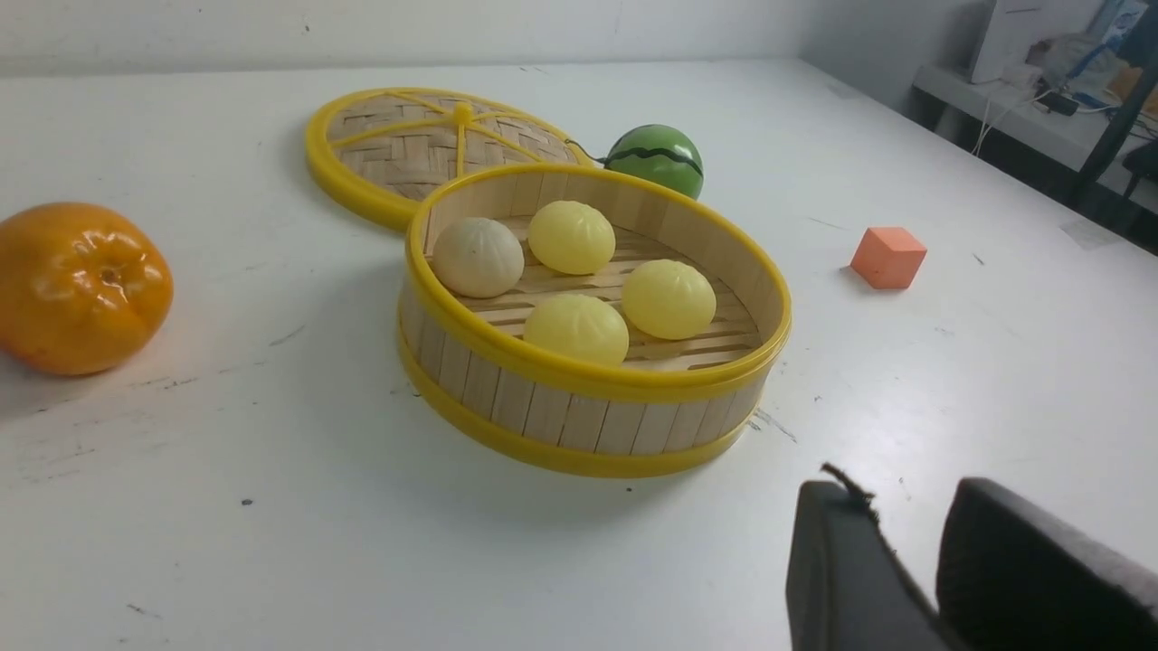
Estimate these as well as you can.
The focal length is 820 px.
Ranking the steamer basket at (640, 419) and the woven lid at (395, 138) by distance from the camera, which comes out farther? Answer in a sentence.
Checking the steamer basket at (640, 419) against the woven lid at (395, 138), the farther from the camera turns out to be the woven lid.
